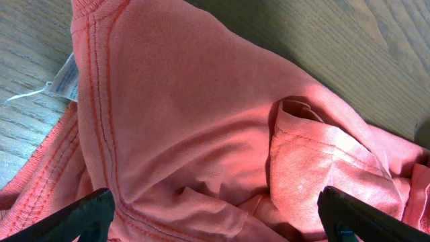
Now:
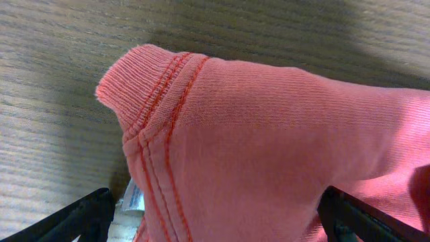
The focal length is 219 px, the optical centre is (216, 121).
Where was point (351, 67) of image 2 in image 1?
[254, 9]
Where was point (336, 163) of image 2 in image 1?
[230, 68]
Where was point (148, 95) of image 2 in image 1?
out of view
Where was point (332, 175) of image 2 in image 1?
[225, 76]
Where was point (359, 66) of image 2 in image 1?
[259, 11]
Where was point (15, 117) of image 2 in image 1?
out of view
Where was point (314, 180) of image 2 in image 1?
[213, 74]
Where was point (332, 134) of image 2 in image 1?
[231, 45]
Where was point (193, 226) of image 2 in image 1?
[113, 77]
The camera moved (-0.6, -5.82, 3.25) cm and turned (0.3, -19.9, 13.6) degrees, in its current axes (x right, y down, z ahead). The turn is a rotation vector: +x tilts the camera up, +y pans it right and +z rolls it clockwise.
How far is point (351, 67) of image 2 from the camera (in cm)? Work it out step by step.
In image 1: (254, 9)
Lens distortion: small
Corrected for the turn = (254, 9) rotated by (-0.3, 19.9, -13.6) degrees = (308, -18)
Parallax in y = -18 - 67 = -85 px
Pixels from centre = -18 - 121 = -139 px
Depth = (focal length · move down - pixels from centre · move ahead) / parallax = (219 · (-5.82) - (-139) · 3.25) / (-85) = (-1274.58 - (-451.75)) / (-85) = -822.83 / (-85) = 9.7 cm
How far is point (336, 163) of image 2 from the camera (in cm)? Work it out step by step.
In image 1: (230, 68)
Lens distortion: small
Corrected for the turn = (230, 68) rotated by (-0.3, 19.9, -13.6) degrees = (296, 54)
Parallax in y = 54 - 163 = -109 px
Pixels from centre = 54 - 121 = -67 px
Depth = (focal length · move down - pixels from centre · move ahead) / parallax = (219 · (-5.82) - (-67) · 3.25) / (-109) = (-1274.58 - (-217.75)) / (-109) = -1056.83 / (-109) = 9.7 cm
